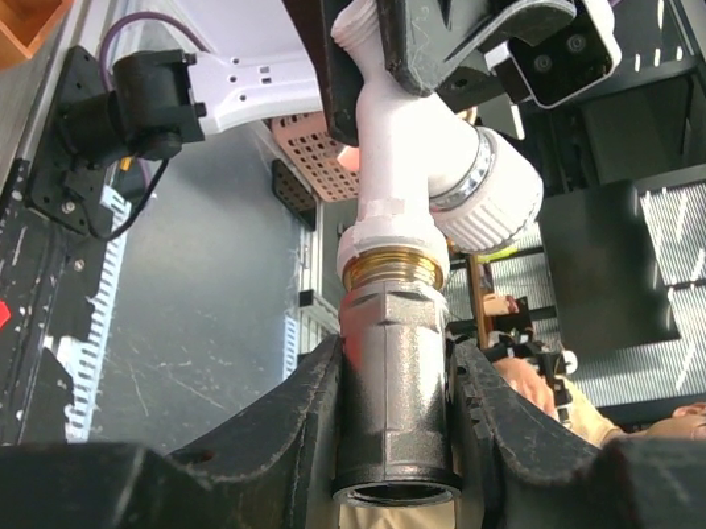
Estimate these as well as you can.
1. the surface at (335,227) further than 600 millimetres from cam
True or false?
true
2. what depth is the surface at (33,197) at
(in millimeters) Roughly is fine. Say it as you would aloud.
five hundred twenty-eight millimetres
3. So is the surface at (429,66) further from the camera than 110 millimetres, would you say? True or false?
true
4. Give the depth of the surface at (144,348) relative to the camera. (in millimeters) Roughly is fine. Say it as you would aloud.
six hundred twenty-two millimetres
